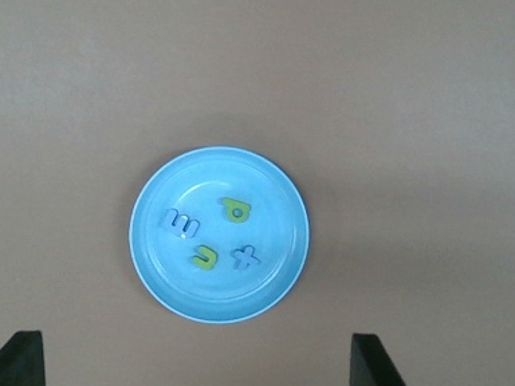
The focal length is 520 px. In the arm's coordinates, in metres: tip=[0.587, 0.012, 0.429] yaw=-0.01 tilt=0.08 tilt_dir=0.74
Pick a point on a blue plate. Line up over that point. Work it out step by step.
Blue plate: at (220, 220)
Spot straight below the gripper: (200, 207)
Offset right in the picture ≈ 0.022 m
Offset up in the picture ≈ -0.015 m
Picture right, in the arm's axes = (cos(yaw), sin(yaw)) = (cos(-0.01), sin(-0.01)) = (1.000, -0.010)
Picture up, in the arm's axes = (-sin(yaw), cos(yaw)) = (0.010, 1.000)
Move = offset right × picture right + offset up × picture up = 0.022 × (1.000, -0.010) + (-0.015) × (0.010, 1.000) = (0.022, -0.015) m
Target = tip + move = (0.587, 0.012) + (0.022, -0.015) = (0.609, -0.003) m
Length of the move = √(0.022² + (-0.015)²) = 0.027 m
Lined up before the move (within 0.02 m)? 0.027 ≥ 0.02, so no
